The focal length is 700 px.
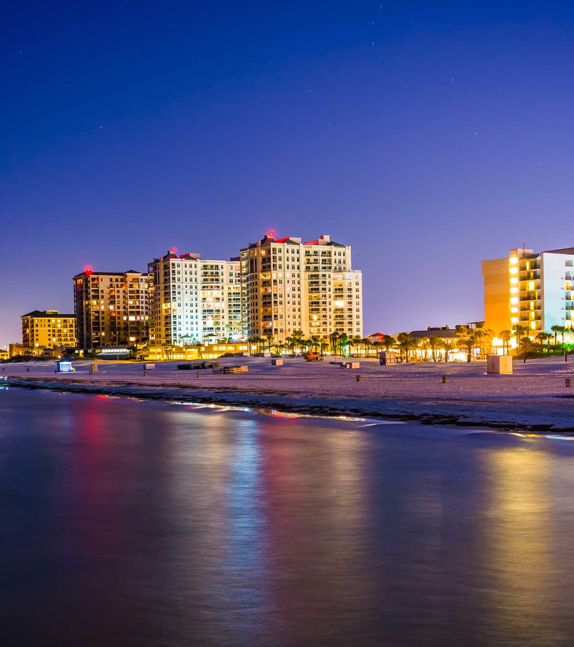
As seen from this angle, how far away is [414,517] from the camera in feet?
38.6

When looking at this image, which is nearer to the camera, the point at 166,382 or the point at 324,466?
the point at 324,466

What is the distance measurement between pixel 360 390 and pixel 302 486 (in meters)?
34.6

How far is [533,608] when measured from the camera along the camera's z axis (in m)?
7.18

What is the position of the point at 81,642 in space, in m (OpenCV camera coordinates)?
(-1.90, 2.94, 6.46)

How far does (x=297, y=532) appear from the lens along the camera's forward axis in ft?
35.7

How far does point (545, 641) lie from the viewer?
6332 millimetres

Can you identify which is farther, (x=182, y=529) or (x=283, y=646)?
(x=182, y=529)

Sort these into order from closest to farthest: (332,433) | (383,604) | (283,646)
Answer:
(283,646) < (383,604) < (332,433)

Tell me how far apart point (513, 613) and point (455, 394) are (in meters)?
36.4

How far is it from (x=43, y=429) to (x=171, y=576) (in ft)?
73.9

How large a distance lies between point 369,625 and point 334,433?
18.3 m

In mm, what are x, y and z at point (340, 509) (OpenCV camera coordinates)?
(961, 3347, 12625)

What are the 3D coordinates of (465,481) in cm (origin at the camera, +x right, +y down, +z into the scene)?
(386, 341, 1513)

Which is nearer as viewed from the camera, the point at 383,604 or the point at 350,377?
the point at 383,604

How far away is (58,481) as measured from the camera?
16.4 meters

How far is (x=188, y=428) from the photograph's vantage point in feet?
93.0

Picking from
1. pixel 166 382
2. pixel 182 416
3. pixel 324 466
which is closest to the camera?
pixel 324 466

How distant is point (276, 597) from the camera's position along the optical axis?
769 cm

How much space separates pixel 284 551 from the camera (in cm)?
971

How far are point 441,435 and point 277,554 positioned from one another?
15275 millimetres

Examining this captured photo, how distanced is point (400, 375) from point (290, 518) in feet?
203

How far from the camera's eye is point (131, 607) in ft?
24.3
